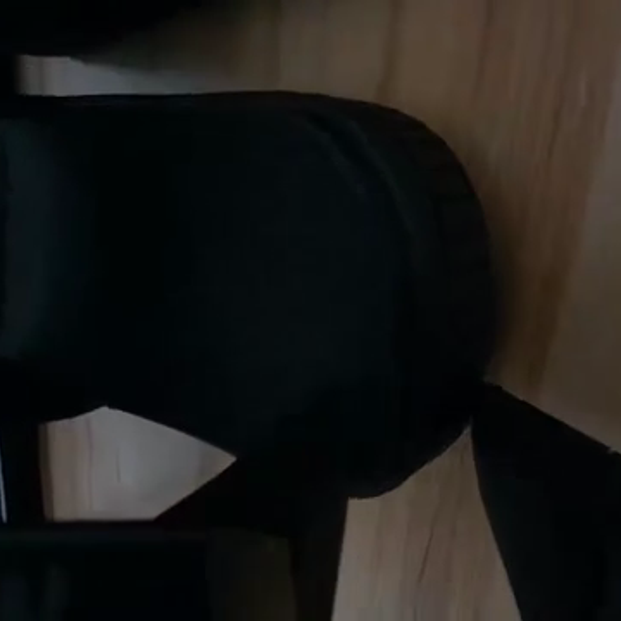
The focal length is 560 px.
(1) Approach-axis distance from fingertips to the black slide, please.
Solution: approximately 2.8 cm
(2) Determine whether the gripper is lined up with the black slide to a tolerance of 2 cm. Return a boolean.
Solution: false
